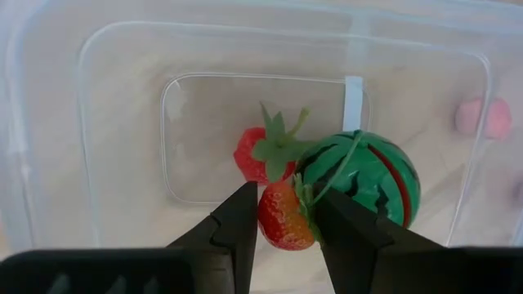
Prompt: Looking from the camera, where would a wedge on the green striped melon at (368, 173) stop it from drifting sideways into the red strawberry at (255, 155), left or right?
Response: left

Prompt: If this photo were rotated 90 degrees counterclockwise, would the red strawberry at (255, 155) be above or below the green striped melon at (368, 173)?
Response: below

